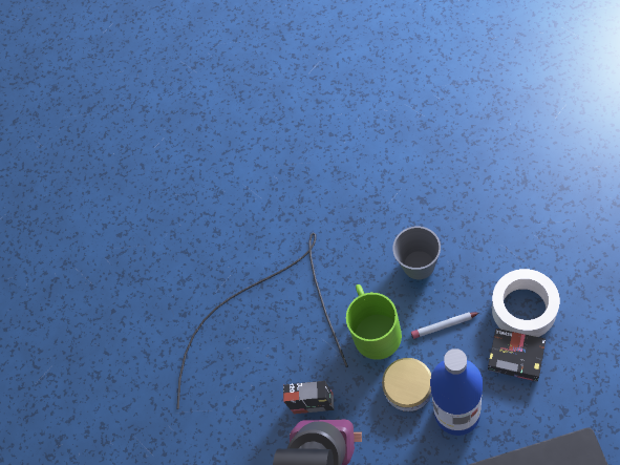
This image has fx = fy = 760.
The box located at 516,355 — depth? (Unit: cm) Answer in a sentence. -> From the viewpoint of this photo, the box located at 516,355 is 125cm away.
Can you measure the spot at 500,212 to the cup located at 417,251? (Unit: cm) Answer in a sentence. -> Measured point to point, the spot at 500,212 and the cup located at 417,251 are 17cm apart.
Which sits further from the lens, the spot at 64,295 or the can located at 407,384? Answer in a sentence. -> Depth comparison of the can located at 407,384 and the spot at 64,295: the farther is the spot at 64,295.
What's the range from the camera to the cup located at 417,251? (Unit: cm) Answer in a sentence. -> The picture puts the cup located at 417,251 at a depth of 140cm.
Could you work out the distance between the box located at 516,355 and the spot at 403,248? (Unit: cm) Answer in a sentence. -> A string stretched from the box located at 516,355 to the spot at 403,248 would measure 28cm.
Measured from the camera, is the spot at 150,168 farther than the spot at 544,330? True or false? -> true
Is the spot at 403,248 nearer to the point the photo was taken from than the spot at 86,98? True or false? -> true
